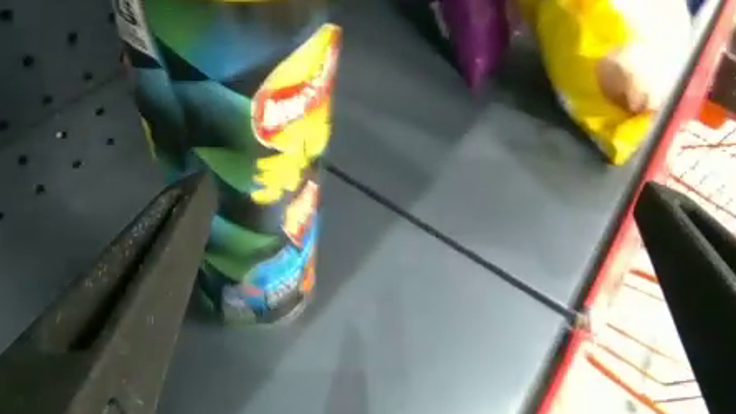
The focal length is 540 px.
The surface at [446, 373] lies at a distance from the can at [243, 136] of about 178 millimeters.
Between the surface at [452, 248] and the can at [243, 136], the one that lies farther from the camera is the surface at [452, 248].
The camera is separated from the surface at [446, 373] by 281 millimeters.
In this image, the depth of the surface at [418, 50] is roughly 438 millimeters.
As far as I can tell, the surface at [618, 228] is 366 millimeters from the camera.
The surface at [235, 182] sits 182 millimeters from the camera.
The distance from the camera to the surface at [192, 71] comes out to 146 millimeters.
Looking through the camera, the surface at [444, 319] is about 300 millimeters away.
